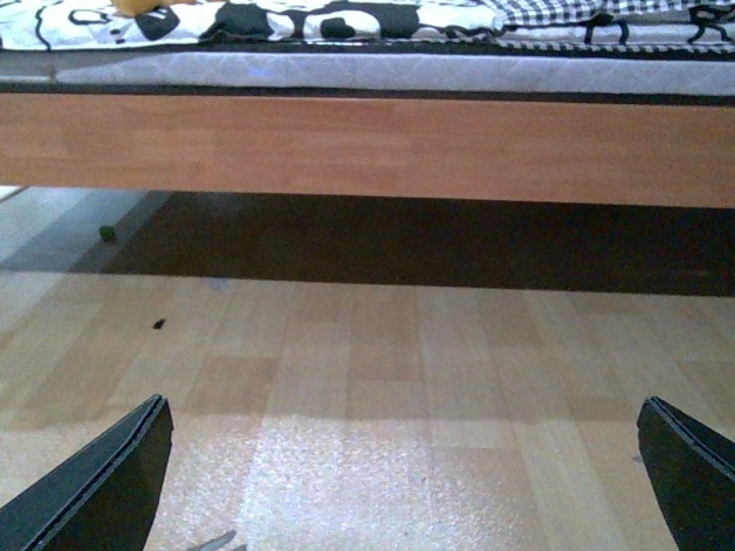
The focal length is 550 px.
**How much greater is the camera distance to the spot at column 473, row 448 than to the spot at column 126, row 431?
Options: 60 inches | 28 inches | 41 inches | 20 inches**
28 inches

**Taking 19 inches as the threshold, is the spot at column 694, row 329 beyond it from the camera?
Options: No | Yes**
Yes

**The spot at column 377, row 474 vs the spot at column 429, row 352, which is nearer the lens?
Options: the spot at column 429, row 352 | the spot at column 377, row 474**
the spot at column 377, row 474

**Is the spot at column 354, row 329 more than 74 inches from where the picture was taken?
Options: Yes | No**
No

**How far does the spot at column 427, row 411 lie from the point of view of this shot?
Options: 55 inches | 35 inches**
35 inches

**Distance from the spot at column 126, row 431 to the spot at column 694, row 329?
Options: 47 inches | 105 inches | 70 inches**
47 inches

